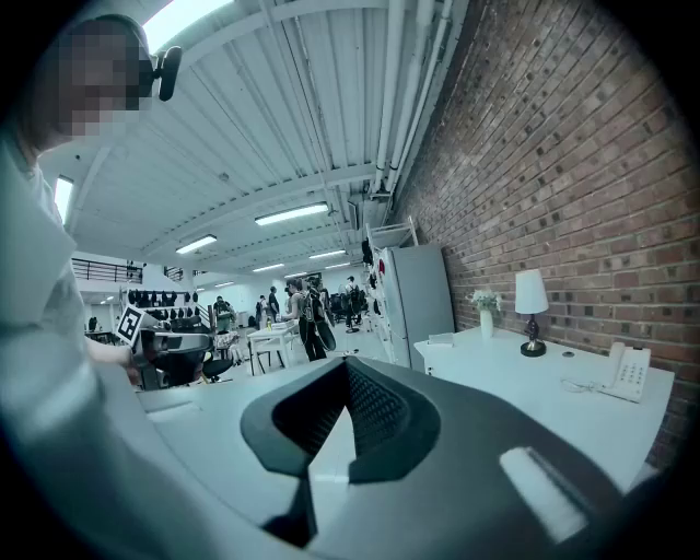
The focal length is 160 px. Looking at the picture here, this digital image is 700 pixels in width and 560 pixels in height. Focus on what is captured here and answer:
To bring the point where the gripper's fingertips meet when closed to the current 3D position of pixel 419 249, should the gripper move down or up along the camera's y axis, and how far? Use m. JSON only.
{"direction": "up", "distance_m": 0.303}

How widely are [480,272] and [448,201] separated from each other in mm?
682

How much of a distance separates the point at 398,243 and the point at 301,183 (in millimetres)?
1824

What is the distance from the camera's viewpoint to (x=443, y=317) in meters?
1.435

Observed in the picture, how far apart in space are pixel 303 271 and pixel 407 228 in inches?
115.71

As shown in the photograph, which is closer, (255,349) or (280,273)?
(255,349)

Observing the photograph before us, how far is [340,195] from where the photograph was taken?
2859mm

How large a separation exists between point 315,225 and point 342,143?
2.329 metres

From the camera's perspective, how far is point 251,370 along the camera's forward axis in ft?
8.267

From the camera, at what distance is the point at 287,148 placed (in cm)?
161.0

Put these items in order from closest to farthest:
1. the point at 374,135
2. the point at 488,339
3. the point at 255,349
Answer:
the point at 488,339
the point at 374,135
the point at 255,349

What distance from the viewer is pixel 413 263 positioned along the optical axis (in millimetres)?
1485

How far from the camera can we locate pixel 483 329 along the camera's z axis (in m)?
0.849

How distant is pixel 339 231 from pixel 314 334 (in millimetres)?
2462

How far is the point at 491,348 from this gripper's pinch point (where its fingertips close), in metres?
1.054

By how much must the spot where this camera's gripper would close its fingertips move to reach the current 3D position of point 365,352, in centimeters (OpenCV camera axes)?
(33.9, 143.6, 289.8)

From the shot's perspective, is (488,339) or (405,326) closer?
(488,339)

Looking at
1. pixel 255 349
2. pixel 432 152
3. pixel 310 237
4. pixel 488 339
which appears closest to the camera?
pixel 488 339

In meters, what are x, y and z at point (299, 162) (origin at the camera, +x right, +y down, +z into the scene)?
(-0.659, -1.512, 1.888)

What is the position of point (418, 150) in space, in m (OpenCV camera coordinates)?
(0.778, -1.405, 1.496)

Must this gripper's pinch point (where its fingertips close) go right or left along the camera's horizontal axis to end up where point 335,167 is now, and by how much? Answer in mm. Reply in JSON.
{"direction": "left", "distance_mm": 188}

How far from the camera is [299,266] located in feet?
13.876

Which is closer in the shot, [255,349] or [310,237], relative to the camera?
[255,349]

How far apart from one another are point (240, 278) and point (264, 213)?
231.6 cm

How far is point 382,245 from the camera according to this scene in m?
2.653

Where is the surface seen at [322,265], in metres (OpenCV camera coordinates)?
(-0.699, -0.282, 4.271)

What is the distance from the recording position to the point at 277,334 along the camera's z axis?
2.131m
